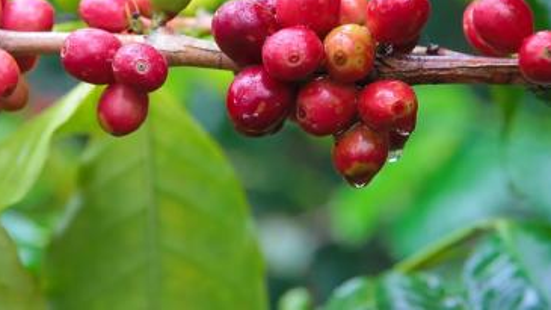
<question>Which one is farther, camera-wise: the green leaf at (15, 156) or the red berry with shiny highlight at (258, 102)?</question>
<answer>green leaf</answer>
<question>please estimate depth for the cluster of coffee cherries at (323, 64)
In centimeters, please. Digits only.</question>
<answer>34</answer>
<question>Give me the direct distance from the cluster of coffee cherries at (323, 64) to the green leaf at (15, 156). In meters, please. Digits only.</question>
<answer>0.11</answer>
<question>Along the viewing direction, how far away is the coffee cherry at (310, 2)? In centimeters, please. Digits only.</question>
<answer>34</answer>
